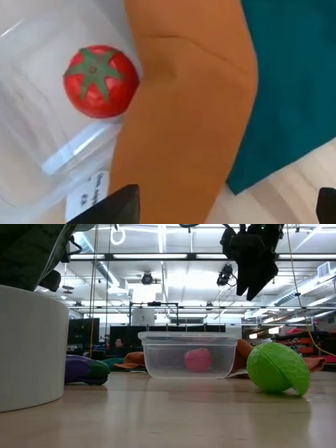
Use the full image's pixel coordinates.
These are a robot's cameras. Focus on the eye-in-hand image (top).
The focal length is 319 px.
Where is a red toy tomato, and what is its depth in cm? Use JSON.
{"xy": [99, 79], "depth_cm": 22.4}
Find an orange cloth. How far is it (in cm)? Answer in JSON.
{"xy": [181, 115], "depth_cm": 19.4}
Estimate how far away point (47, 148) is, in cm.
27.1
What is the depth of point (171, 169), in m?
0.205
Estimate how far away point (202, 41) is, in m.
0.201
